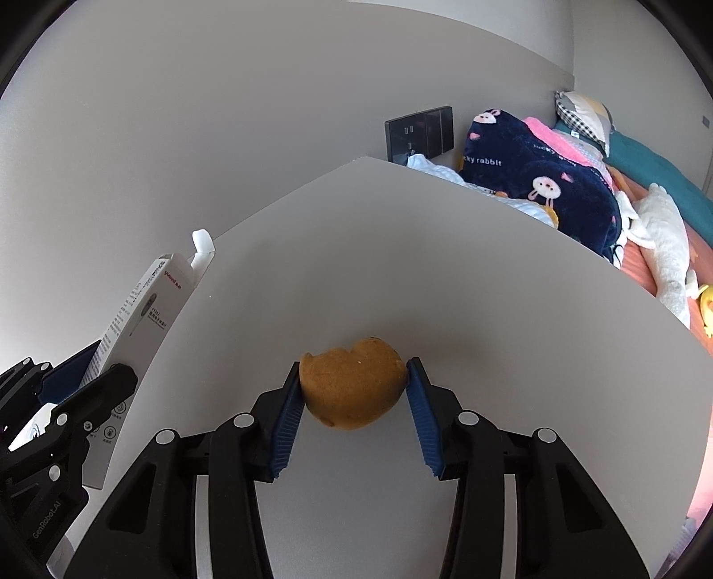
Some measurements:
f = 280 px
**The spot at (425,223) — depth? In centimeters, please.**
21.2 cm

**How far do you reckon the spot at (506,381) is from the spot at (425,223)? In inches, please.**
5.4 in

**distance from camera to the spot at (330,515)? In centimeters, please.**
9.7 cm

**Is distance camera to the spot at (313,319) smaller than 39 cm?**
Yes

